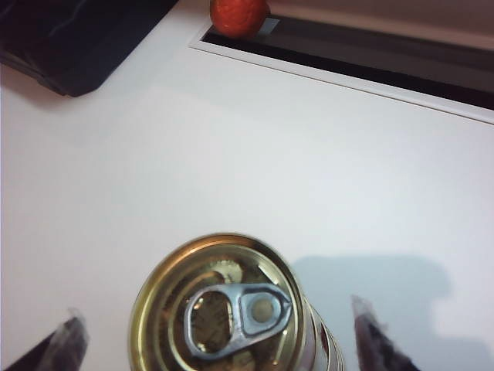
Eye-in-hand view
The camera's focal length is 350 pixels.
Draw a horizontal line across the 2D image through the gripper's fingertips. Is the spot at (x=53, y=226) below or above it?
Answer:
above
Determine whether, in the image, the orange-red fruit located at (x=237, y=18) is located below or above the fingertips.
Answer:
above
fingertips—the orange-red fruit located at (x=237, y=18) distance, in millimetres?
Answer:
404
